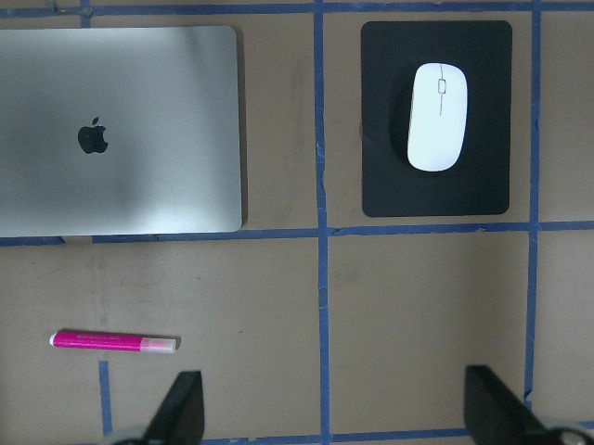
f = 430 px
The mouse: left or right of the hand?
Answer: right
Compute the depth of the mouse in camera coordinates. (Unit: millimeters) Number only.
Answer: 447
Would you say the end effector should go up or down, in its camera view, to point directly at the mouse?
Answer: up
